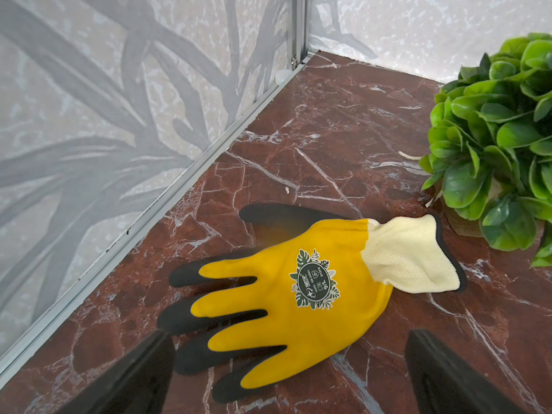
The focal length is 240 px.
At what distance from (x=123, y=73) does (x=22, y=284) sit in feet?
0.678

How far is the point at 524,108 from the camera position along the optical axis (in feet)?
0.454

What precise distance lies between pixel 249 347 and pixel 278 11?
18.08 inches

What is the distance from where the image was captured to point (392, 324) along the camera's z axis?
193mm

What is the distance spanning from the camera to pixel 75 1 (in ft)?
0.649

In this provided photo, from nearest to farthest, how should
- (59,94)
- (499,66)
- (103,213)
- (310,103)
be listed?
1. (499,66)
2. (59,94)
3. (103,213)
4. (310,103)

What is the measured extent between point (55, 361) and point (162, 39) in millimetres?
288

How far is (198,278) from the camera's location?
7.53 inches

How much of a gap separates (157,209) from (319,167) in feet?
0.699

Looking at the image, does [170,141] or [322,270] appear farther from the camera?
[170,141]

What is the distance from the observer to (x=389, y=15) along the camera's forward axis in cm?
37.3

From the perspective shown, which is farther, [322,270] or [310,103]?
[310,103]

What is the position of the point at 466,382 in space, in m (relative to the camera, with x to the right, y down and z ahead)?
(0.051, 0.044, 0.063)

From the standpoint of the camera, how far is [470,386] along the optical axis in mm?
62

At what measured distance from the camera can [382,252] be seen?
0.658 ft

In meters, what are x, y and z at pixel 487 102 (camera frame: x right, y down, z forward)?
(0.133, -0.062, 0.146)

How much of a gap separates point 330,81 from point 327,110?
0.071 m

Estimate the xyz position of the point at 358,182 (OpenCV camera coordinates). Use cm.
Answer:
(9.3, -2.6, 27.2)

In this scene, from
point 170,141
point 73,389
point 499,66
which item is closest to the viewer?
point 499,66

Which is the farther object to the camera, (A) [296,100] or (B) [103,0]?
(A) [296,100]

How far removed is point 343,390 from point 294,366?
0.042 metres

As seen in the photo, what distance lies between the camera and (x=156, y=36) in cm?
25.9

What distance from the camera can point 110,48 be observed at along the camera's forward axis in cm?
22.9
